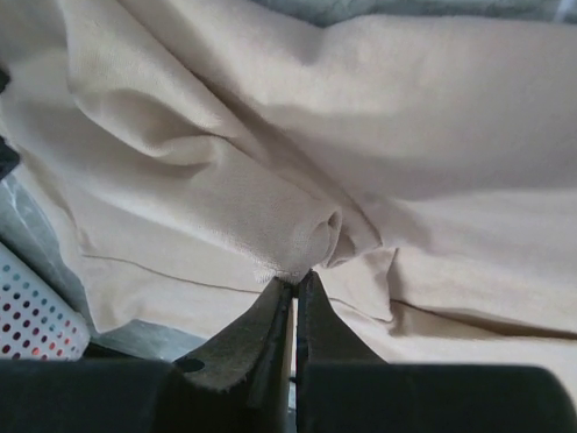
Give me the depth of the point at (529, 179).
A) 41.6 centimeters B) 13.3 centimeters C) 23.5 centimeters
B
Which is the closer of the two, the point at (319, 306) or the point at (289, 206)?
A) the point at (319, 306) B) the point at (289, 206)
A
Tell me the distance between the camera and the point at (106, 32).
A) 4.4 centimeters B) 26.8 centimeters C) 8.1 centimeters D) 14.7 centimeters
D
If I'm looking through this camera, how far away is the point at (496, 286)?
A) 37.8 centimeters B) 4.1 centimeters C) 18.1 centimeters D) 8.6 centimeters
C
